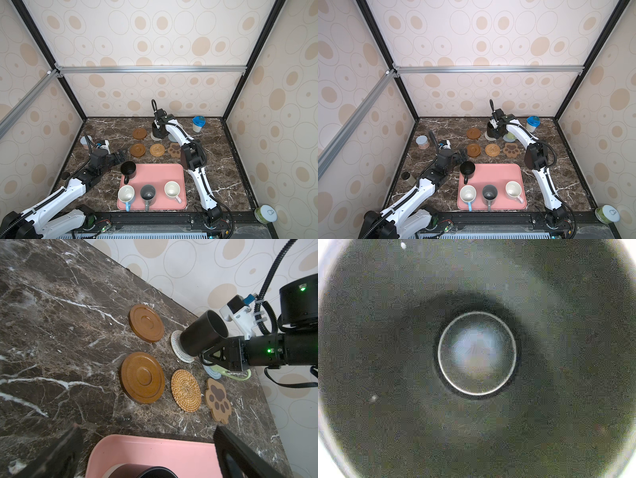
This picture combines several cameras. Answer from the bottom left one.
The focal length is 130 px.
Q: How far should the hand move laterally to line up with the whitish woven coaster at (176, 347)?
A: 86 millimetres right
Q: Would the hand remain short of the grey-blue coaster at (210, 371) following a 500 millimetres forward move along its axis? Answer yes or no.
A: no
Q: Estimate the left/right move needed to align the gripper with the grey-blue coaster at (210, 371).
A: 210 millimetres right
